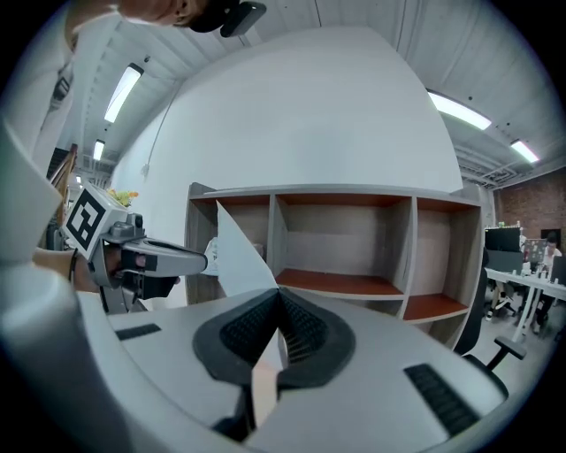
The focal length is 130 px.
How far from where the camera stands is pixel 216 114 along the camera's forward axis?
0.595 m

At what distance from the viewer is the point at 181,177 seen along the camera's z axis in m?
0.642

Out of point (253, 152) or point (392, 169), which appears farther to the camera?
point (253, 152)

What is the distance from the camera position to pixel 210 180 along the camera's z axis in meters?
0.557

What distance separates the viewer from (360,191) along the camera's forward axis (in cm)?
24.6

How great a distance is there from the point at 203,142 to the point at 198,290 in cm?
72.4

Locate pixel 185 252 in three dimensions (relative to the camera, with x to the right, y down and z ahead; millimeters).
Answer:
(-129, 38, 155)

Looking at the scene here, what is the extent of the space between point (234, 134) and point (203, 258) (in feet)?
1.967

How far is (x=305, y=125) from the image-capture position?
0.429 metres

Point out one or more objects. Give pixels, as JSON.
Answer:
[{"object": "paper", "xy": [238, 257]}]

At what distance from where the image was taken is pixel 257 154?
19.09 inches

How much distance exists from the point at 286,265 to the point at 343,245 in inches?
7.43

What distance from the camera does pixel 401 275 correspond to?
228 mm

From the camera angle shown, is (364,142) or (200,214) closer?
(364,142)

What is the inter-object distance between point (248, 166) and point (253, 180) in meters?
0.068

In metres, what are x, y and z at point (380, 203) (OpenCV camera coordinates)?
(0.264, -0.053, 0.307)

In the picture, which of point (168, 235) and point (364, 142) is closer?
point (364, 142)

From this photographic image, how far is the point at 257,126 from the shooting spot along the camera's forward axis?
495mm
